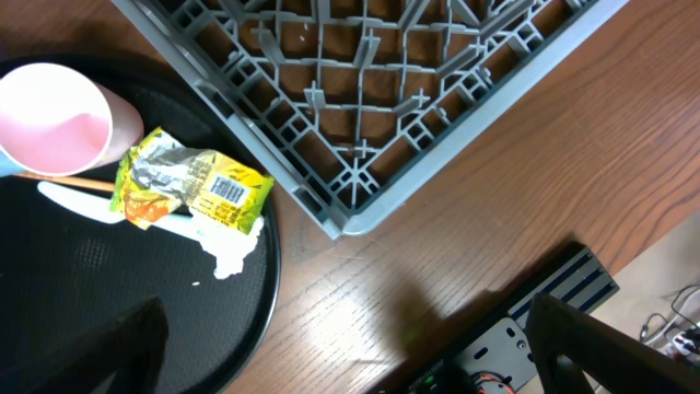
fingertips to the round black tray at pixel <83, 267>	13.9 inches
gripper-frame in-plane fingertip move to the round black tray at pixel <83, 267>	left 10.0 inches, then down 5.2 inches
